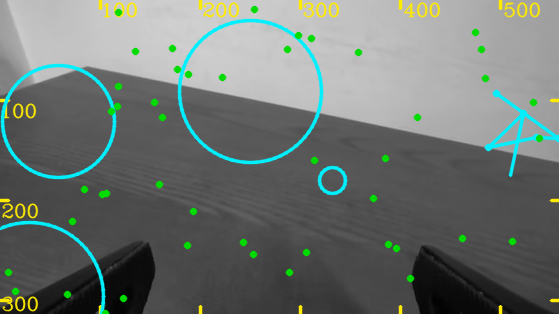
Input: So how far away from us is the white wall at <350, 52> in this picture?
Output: approx. 56.8 centimeters
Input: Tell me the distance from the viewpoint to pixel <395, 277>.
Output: approx. 29.2 centimeters
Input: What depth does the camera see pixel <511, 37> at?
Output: approx. 50.9 centimeters
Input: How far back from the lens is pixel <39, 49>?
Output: approx. 67.8 centimeters
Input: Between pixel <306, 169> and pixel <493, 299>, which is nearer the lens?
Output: pixel <493, 299>
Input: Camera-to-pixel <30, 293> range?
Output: approx. 23.1 centimeters
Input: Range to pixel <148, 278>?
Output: approx. 9.3 centimeters
